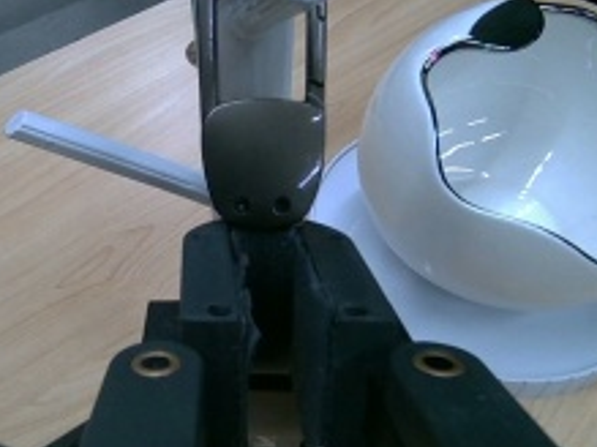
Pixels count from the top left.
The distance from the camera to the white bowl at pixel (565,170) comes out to 307 mm.
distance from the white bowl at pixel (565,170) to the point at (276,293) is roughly 242 mm
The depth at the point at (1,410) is 242 mm.
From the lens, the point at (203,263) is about 94 mm away.
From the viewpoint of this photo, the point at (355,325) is 80 mm away.
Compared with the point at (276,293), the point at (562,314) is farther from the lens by 177 mm.
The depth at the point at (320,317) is 85 mm.
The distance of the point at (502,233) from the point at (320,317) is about 152 mm.
